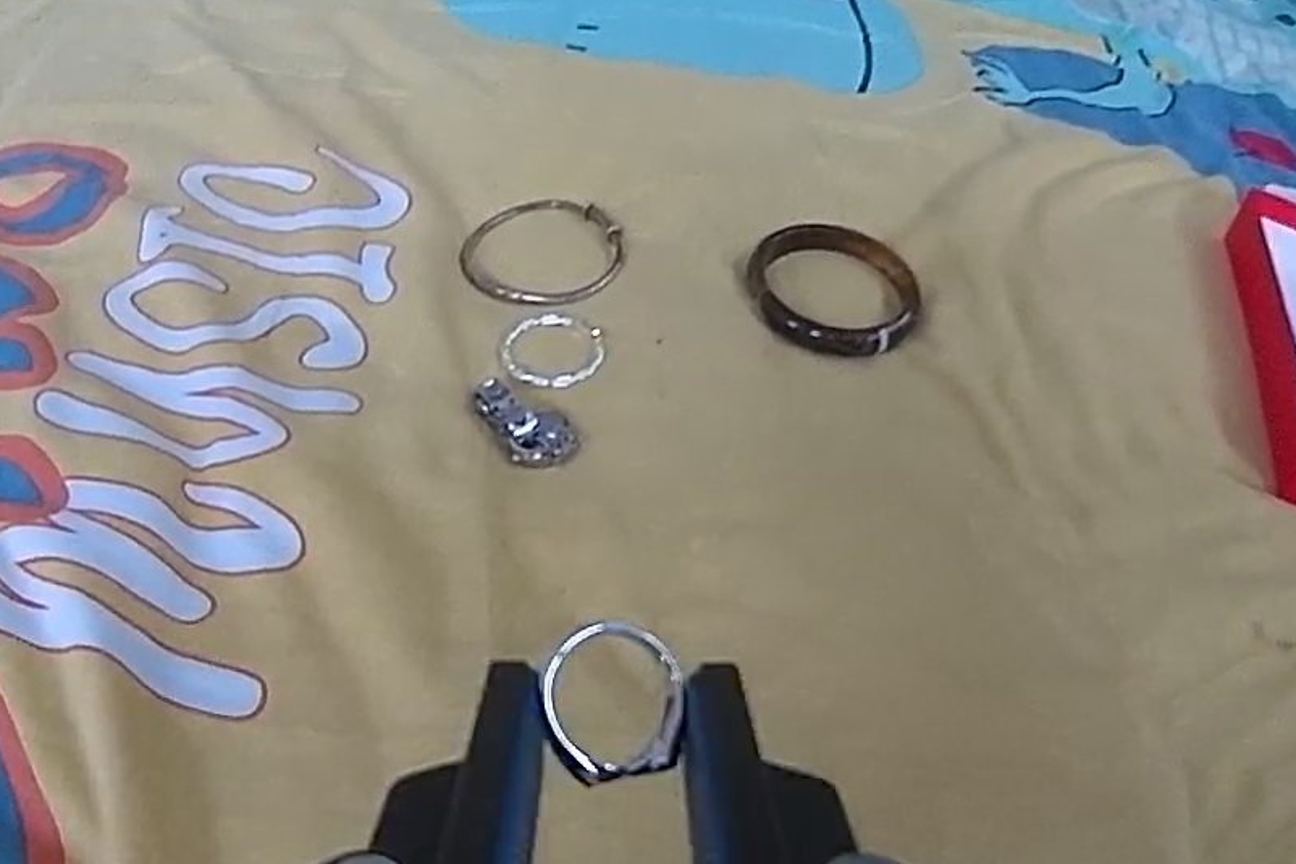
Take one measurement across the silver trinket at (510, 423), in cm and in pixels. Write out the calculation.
Real size ≈ 4.2 cm
Endpoints: (471, 402), (571, 457)
Size in the image = √((571 − 471)² + (457 − 402)²) = 114 px
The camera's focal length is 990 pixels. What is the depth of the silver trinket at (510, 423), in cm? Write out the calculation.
Distance from the camera = focal length × real size / size in the image = 990 × 4.2 / 114 = 36.5 cm
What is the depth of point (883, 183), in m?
0.472
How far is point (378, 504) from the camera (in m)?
0.310
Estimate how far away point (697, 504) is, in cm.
32.8
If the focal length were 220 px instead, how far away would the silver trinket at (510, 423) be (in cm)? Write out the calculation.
Distance from the camera = focal length × real size / size in the image = 220 × 4.2 / 114 = 8.1 cm
